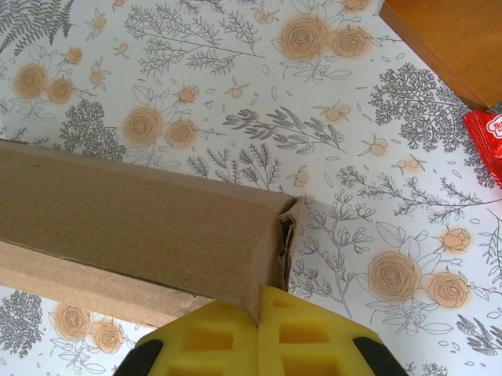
<question>Does the box at (456, 35) need moving right or left to be centred horizontally in the frame? Format: JSON</question>
<answer>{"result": "left"}</answer>
<question>From the red packet at (483, 124), in which camera directions and by how much does the box at (456, 35) lie? Left/right, up/down, forward/back please. [centimeters] Use signs: + is left and up and forward. Format: JSON</question>
<answer>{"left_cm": 1.5, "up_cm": 7.2, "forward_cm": 0.8}</answer>
